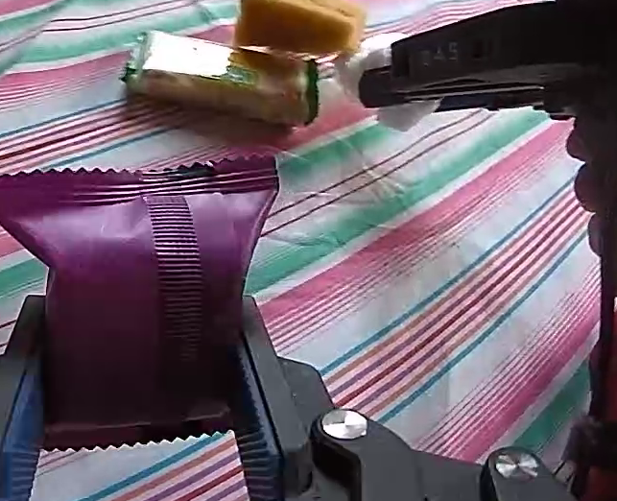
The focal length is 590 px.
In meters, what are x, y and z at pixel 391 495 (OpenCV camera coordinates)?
(0.013, 0.032, 0.074)

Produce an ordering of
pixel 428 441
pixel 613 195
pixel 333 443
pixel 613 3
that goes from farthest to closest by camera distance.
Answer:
pixel 428 441 → pixel 613 195 → pixel 613 3 → pixel 333 443

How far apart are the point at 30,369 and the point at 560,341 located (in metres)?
0.264

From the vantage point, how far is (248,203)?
0.116 m

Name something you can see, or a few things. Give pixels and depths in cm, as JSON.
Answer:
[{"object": "purple snack packet", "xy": [137, 281], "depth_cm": 10.5}, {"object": "sponge", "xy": [298, 18], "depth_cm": 31.3}]

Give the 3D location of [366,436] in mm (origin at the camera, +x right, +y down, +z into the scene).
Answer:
(10, 28, 85)

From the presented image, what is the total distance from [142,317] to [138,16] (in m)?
0.304

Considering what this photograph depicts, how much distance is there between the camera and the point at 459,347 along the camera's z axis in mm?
266

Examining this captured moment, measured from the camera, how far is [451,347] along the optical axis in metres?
0.264

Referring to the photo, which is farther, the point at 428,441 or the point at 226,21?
the point at 226,21

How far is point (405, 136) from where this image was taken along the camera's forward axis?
0.347 m

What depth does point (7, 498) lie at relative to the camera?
0.223 ft

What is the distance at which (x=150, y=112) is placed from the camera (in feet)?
0.990

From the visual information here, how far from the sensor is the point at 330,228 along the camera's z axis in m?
0.289

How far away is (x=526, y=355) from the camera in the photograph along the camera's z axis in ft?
0.898

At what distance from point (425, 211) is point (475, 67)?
0.137 metres

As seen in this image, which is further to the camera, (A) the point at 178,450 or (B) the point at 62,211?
(A) the point at 178,450

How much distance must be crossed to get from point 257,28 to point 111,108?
0.097 meters
